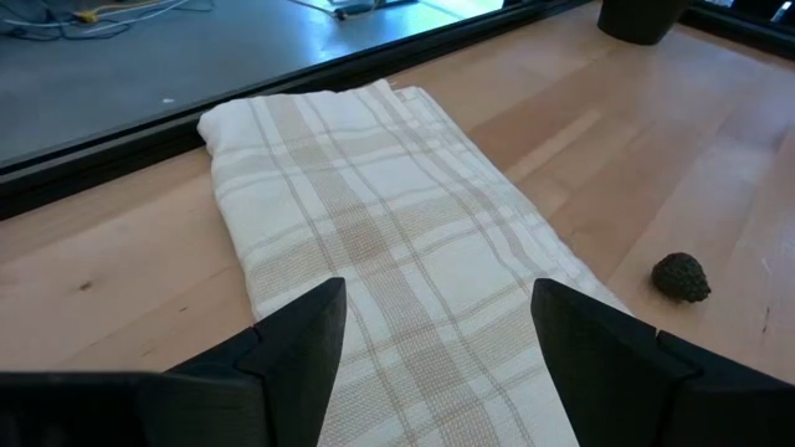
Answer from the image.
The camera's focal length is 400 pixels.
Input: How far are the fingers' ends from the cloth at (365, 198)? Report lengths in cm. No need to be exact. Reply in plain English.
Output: It's 13 centimetres.
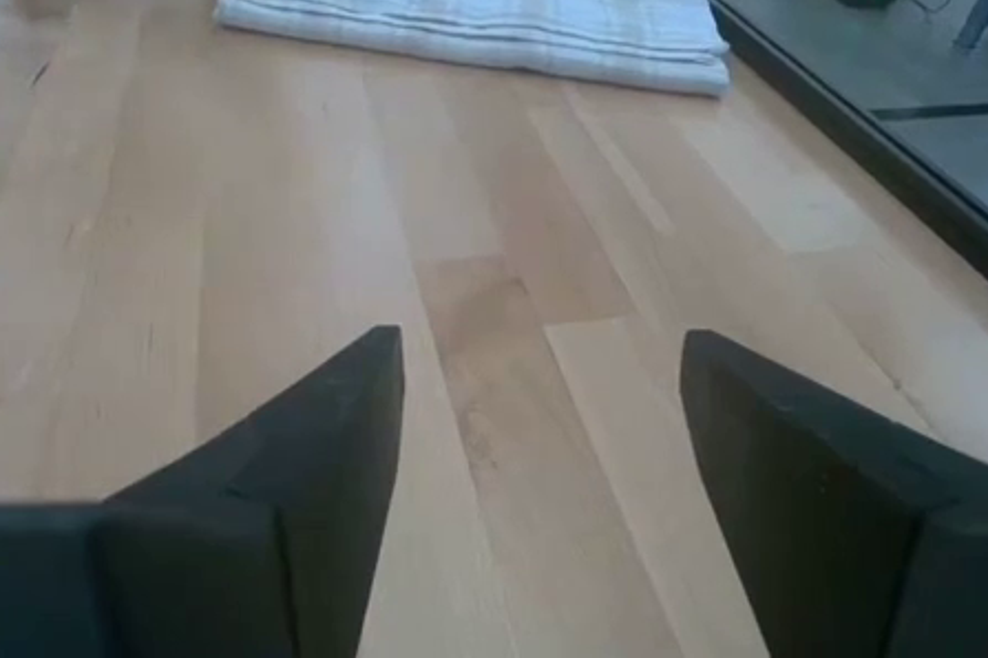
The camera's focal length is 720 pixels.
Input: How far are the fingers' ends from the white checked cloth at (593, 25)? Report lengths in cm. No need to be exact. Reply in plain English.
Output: It's 44 centimetres.
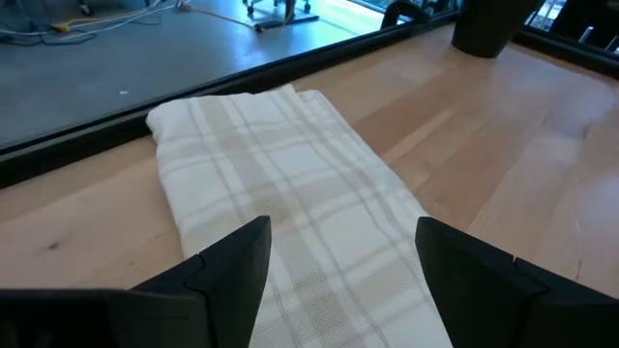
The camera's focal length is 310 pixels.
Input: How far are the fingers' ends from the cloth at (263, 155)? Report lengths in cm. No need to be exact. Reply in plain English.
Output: It's 15 centimetres.
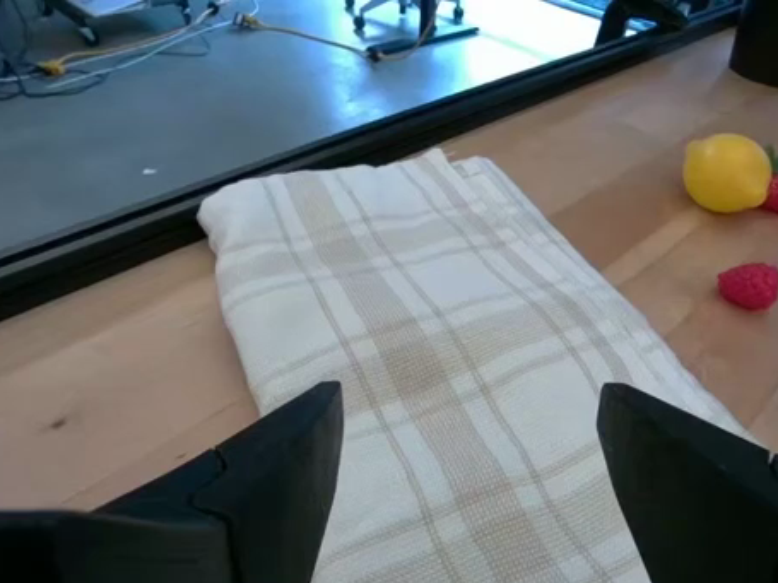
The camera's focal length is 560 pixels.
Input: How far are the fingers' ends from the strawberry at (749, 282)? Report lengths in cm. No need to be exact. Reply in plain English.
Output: It's 23 centimetres.
